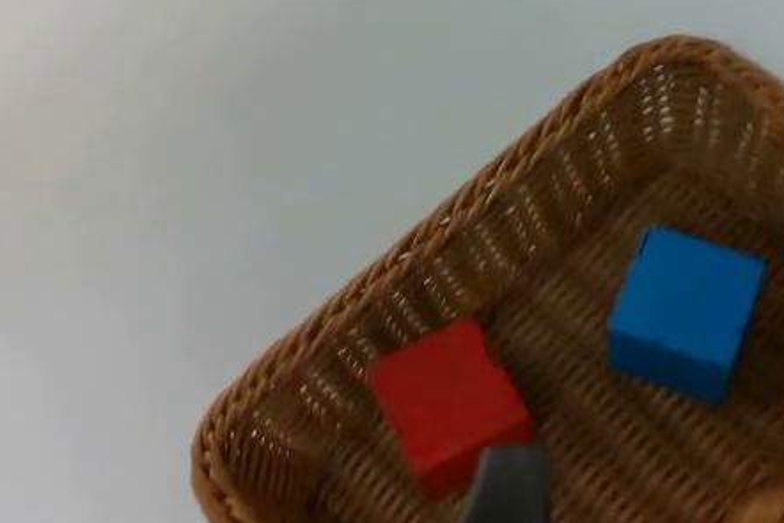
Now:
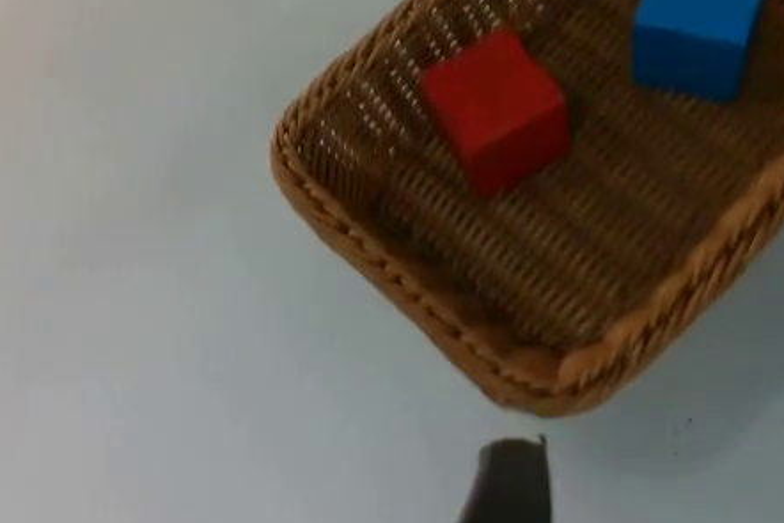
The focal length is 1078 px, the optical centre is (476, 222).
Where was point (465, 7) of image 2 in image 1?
[427, 280]
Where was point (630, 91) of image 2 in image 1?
[606, 378]
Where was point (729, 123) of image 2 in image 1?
[714, 428]
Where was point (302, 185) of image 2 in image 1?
[223, 500]
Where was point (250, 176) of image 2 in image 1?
[181, 440]
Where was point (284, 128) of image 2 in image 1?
[210, 425]
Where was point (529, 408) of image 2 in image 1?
out of view
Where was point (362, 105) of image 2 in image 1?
[304, 388]
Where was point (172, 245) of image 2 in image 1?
[87, 519]
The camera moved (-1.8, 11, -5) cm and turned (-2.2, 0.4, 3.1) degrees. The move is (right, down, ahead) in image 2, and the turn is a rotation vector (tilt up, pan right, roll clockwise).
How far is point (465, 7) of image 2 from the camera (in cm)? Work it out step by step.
Match in image 1: (427, 280)
Lens distortion: small
Corrected for the turn = (427, 280) rotated by (2.2, -0.4, -3.1) degrees = (422, 241)
Disparity in y = 241 − 7 = 234 px
Pixels from centre = 241 − 222 = 19 px
Depth = (focal length × move down − pixels from centre × move ahead) / disparity = (1078 × 11 − 19 × (-5)) / 234 = (11858 − (-95)) / 234 = 11953 / 234 = 51.1 cm
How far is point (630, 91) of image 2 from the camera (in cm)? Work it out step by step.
Match in image 1: (606, 378)
Lens distortion: small
Corrected for the turn = (606, 378) rotated by (2.2, -0.4, -3.1) degrees = (605, 329)
Disparity in y = 329 − 91 = 238 px
Pixels from centre = 329 − 222 = 107 px
Depth = (focal length × move down − pixels from centre × move ahead) / disparity = (1078 × 11 − 107 × (-5)) / 238 = (11858 − (-535)) / 238 = 12393 / 238 = 52.1 cm
